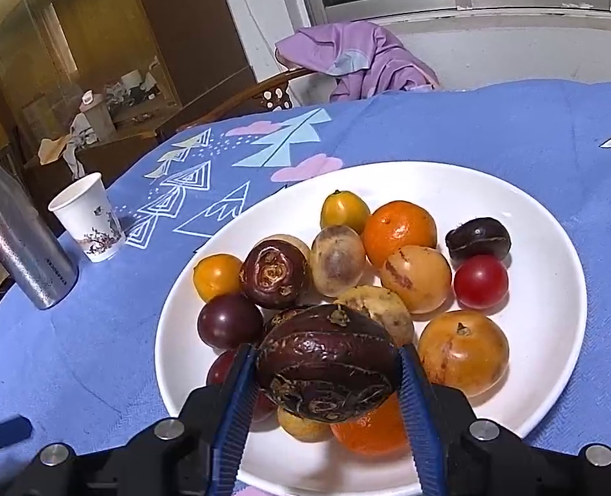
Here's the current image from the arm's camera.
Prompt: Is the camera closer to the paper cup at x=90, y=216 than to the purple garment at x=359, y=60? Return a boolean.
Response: true

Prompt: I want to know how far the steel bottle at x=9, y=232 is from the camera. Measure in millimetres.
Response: 333 mm

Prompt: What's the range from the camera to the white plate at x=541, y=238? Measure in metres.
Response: 0.213 m

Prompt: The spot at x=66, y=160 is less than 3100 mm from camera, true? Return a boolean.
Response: true

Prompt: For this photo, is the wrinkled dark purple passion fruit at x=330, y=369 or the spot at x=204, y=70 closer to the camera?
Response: the wrinkled dark purple passion fruit at x=330, y=369

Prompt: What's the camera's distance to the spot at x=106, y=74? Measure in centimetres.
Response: 127.4 cm

